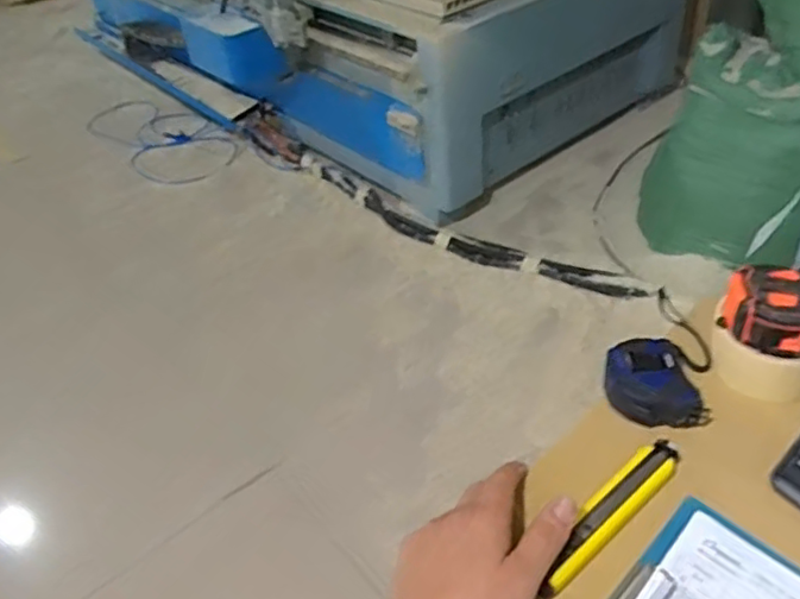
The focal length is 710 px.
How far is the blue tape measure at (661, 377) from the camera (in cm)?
56.8
